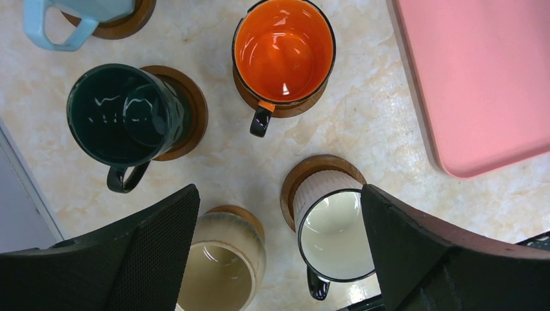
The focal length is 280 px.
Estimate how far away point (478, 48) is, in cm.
32.6
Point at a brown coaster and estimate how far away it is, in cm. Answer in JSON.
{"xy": [323, 162], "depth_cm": 33.5}
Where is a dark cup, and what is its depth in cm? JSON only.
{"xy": [128, 110], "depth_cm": 31.1}
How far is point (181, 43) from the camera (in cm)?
32.0
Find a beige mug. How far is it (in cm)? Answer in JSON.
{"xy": [226, 259], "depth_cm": 34.4}
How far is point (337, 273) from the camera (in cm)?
26.3
